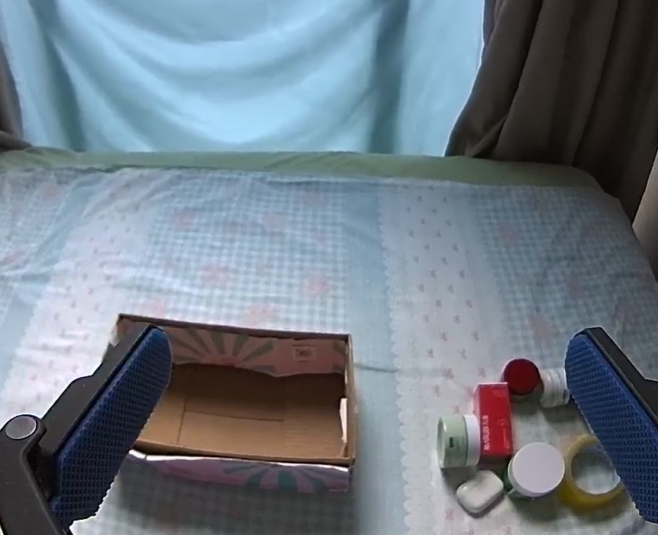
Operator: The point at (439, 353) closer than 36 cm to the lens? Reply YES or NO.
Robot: NO
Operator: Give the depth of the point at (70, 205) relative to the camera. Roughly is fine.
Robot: 91 cm
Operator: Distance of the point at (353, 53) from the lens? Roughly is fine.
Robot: 106 cm
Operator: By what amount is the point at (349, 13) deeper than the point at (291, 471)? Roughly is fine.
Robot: 47 cm
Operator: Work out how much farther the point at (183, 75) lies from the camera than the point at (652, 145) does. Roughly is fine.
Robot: 24 cm
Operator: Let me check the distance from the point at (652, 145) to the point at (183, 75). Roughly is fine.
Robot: 118 cm
